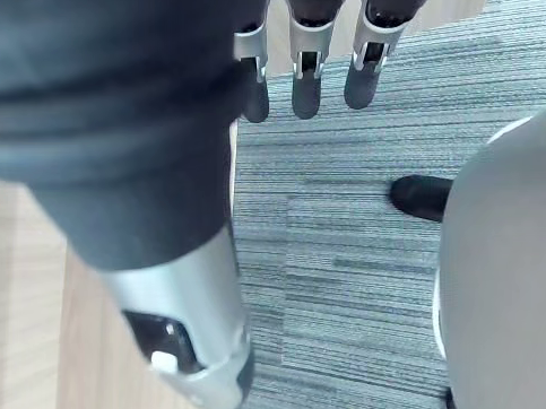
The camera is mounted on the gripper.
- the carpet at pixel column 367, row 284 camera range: 58.7 centimeters.
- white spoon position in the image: Not in view.
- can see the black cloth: No.
